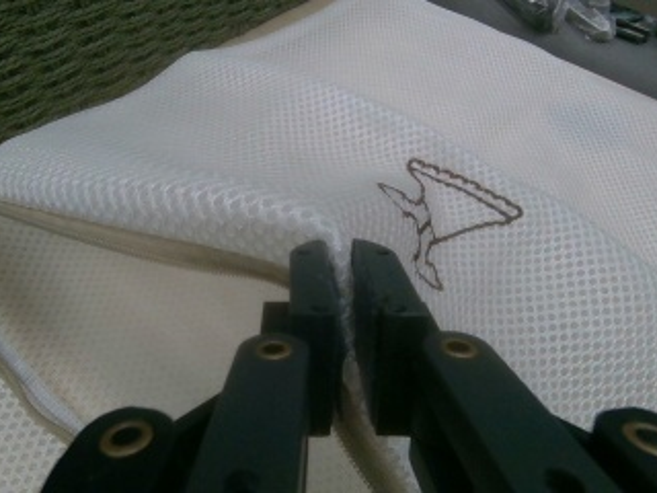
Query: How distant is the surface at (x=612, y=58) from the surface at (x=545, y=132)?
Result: 70.9 inches
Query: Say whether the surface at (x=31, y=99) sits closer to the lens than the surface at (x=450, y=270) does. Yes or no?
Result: no
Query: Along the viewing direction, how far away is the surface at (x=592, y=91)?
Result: 13.5 inches
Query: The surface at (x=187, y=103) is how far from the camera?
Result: 8.8 inches
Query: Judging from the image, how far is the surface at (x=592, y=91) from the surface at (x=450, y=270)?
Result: 9.6 inches
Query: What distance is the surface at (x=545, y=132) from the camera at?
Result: 12.4 inches
